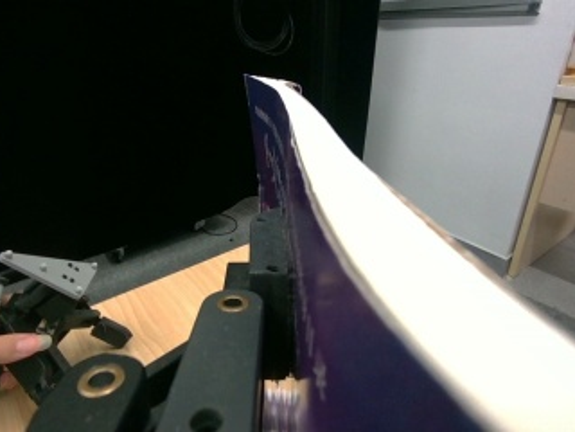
What's the distance from my viewpoint to the spot at (495, 47)?
Answer: 1325 mm
What is the distance between the camera and the spot at (27, 222)?
Answer: 1200 mm
Find out if the spot at (11, 123) is farther than 500 mm from the camera
Answer: yes
Tell me how much more distant the spot at (446, 216) is than the spot at (65, 132).
Answer: 478 mm
Check whether the distance from the camera to the spot at (9, 90) exceeds 1500 mm.
Answer: no
What is the distance between the camera and the spot at (451, 85)?
Answer: 1469 mm
